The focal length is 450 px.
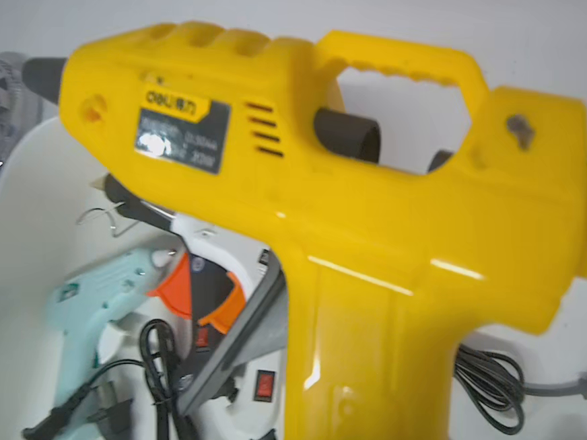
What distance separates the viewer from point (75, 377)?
0.33 metres

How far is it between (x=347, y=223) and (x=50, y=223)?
34.8 centimetres

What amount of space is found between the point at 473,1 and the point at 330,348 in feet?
1.02

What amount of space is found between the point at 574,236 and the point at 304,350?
4.5cm

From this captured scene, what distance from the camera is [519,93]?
0.08m

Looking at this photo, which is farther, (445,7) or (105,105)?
(445,7)

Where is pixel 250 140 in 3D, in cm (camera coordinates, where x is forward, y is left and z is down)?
(8.1, 0.8, -1.3)

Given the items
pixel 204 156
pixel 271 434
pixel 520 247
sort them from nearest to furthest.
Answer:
pixel 520 247 < pixel 204 156 < pixel 271 434

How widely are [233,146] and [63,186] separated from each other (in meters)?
0.33

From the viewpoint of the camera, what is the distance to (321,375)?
0.08 metres

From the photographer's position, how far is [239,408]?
285 millimetres

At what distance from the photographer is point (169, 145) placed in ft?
0.29

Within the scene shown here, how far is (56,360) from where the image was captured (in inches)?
13.63

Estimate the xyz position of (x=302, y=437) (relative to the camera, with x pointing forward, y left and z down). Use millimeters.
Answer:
(78, -2, 34)

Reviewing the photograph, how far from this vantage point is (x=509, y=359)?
0.25 m

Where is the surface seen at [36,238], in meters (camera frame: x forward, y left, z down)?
(0.352, 0.194, 0.013)

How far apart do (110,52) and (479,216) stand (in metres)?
0.08

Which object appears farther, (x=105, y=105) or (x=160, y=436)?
(x=160, y=436)

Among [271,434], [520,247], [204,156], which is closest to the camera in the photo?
[520,247]

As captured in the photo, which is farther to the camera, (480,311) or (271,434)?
(271,434)

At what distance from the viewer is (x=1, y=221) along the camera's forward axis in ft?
1.07

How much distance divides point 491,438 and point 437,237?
0.23 meters

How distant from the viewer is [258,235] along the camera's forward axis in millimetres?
83
